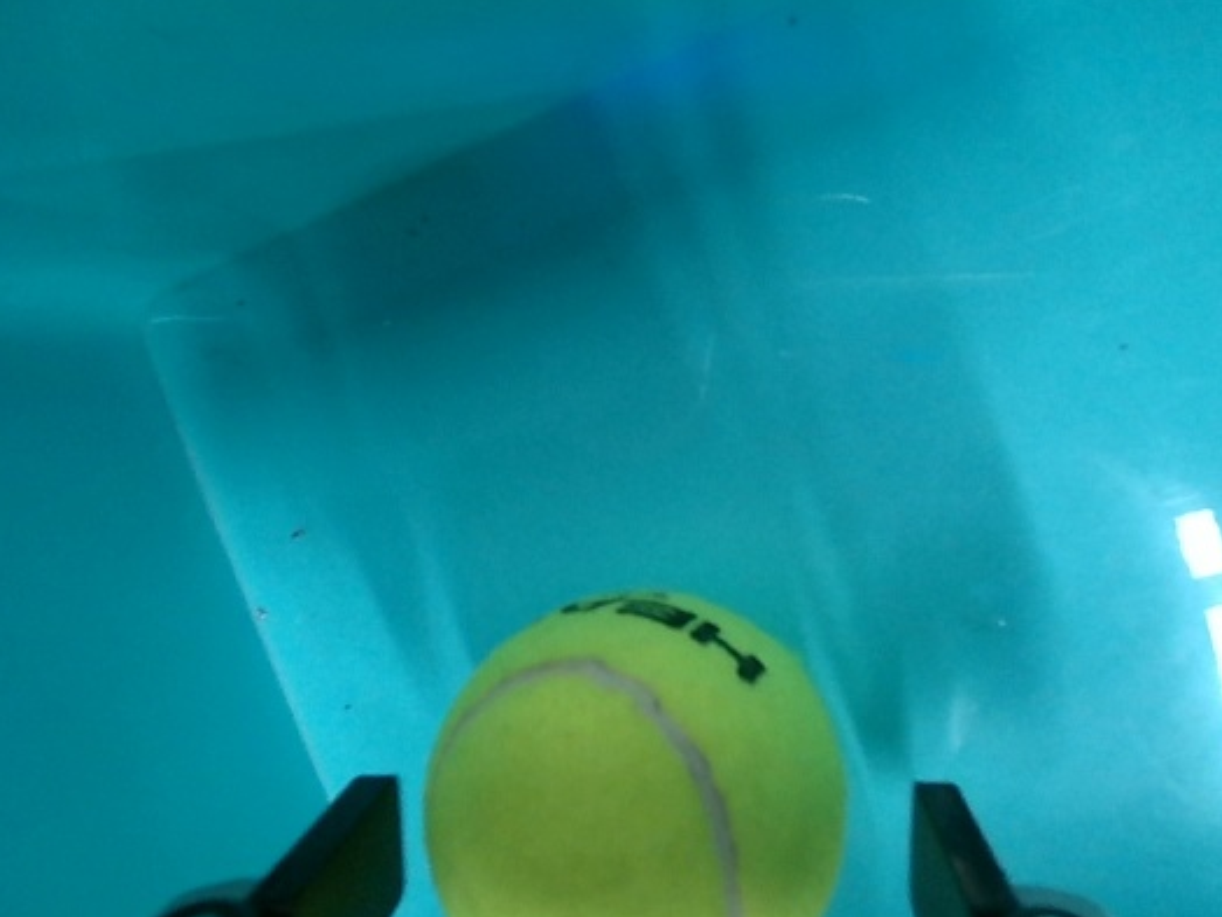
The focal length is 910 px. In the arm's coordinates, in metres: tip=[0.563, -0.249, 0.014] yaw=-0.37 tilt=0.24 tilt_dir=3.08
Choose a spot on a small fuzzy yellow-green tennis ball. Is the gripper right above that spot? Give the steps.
Small fuzzy yellow-green tennis ball: at (637, 789)
Spot straight below the gripper: (664, 806)
Error right in the picture ≈ 0.009 m, ignoring height (the point only appears left of the landing spot because of the viewpoint)
Error up in the picture ≈ 0.027 m
Picture right, in the arm's axes = (cos(yaw), sin(yaw)) = (cos(-0.37), sin(-0.37)) = (0.932, -0.362)
Picture up, in the arm's axes = (-sin(yaw), cos(yaw)) = (0.362, 0.932)
Move = error right × picture right + error up × picture up = 0.009 × (0.932, -0.362) + 0.027 × (0.362, 0.932) = (0.018, 0.022) m
Goal = tip + move = (0.563, -0.249) + (0.018, 0.022) = (0.581, -0.227) m
Distance to move = √(0.018² + 0.022²) = 0.028 m
Lined up (within 0.02 m)? 0.028 ≥ 0.02, so no
